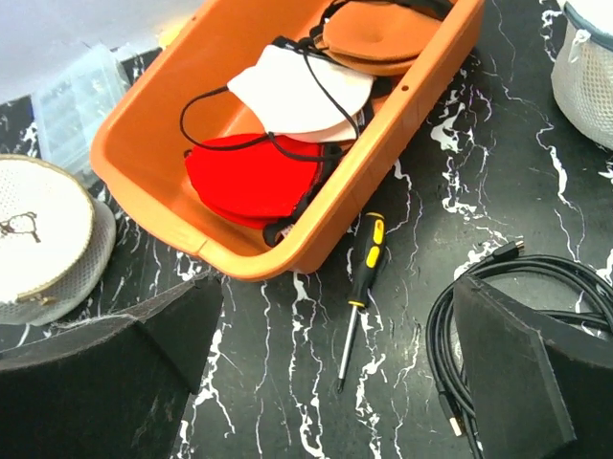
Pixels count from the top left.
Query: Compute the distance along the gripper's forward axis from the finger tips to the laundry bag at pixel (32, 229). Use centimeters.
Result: approx. 20.0 cm
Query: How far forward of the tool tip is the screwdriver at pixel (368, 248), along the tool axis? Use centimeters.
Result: approx. 14.2 cm
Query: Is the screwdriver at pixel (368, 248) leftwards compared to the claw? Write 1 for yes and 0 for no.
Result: 0
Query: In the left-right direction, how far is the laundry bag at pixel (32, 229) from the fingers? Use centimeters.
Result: left 32.7 cm
